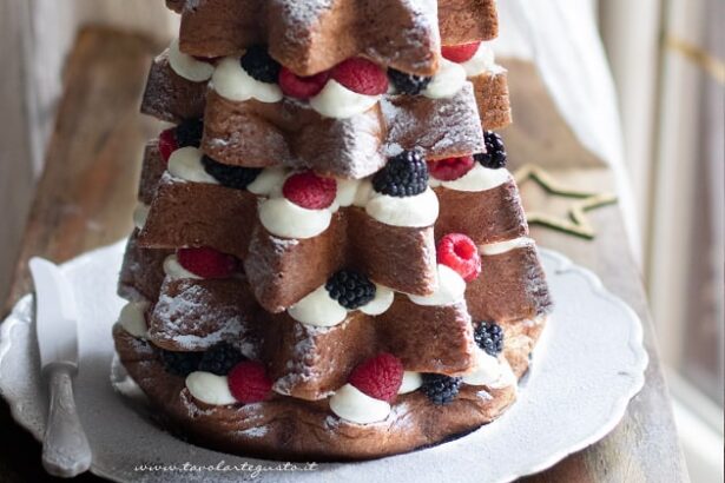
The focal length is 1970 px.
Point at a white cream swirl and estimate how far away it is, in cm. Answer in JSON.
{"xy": [476, 179], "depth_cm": 88.2}
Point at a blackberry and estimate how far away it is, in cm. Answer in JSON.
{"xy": [230, 173], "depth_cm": 85.7}
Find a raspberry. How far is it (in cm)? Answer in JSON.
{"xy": [206, 262], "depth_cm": 88.0}
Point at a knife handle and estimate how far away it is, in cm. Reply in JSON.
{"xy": [64, 428], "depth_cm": 85.0}
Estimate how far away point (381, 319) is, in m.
0.878
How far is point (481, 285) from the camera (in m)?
0.909
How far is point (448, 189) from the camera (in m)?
0.881
